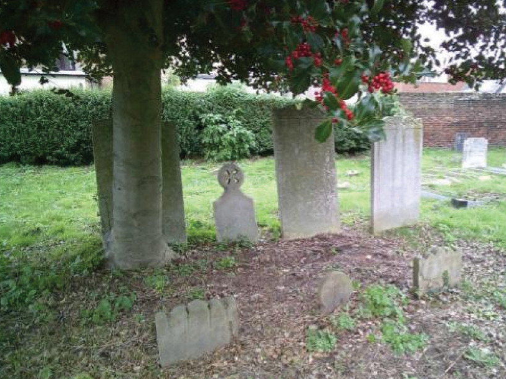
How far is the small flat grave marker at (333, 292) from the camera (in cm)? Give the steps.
Edge pixels: (333, 271), (333, 311)
Physical size parallel to the image plane ≈ 32.6 cm
Size in the image = 311 - 271 = 40 px
Focal length ≈ 440 px
Distance from the camera = focal length * physical size / size in the image = 440 * 32.6 / 40 = 358.6 cm
